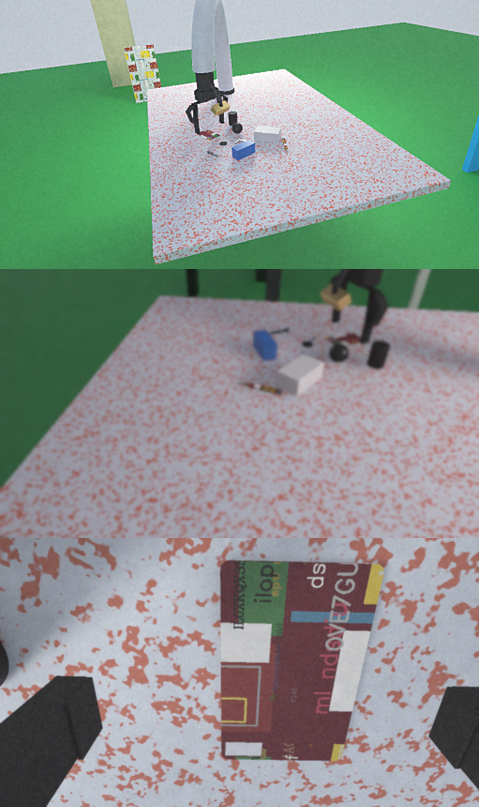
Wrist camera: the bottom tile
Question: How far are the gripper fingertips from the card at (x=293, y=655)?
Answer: ~29 millimeters

